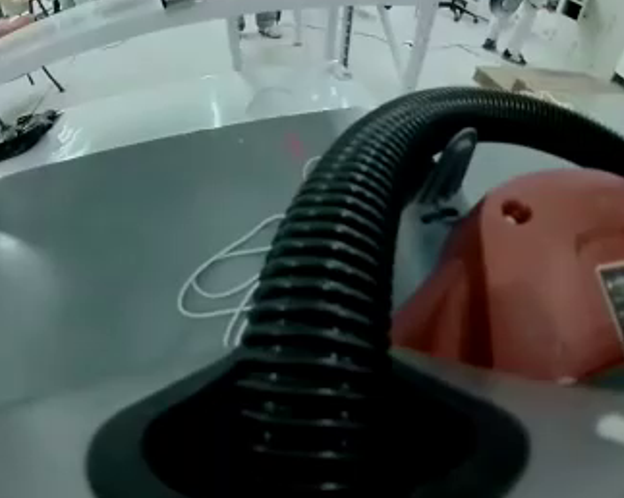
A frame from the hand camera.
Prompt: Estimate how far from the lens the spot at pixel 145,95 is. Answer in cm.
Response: 109.6 centimetres from the camera.

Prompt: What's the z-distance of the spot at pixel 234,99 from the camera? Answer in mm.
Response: About 1072 millimetres from the camera.

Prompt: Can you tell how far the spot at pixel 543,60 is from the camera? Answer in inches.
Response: 90.4 inches, roughly.

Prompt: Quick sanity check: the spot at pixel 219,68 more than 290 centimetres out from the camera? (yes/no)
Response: No.

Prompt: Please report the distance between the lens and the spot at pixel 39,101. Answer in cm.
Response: Its depth is about 141.8 centimetres.

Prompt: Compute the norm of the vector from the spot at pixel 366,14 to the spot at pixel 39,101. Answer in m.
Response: roughly 3.129 metres

